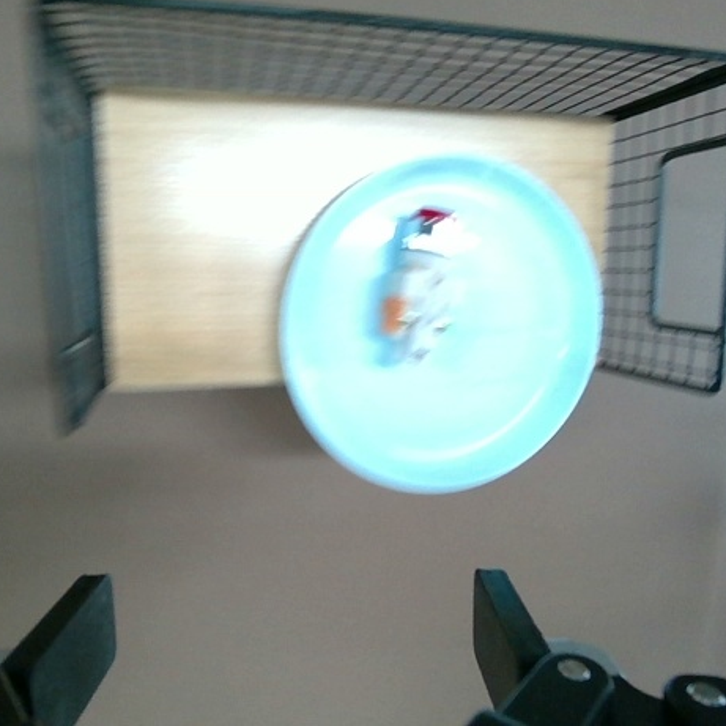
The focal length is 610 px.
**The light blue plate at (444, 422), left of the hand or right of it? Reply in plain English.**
To grasp the light blue plate at (444, 422), the jaws have to slide right.

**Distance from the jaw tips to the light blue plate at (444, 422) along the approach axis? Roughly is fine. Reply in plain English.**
The forward offset of the light blue plate at (444, 422) from the gripper's fingertips along the gripper's axis is 19 cm.

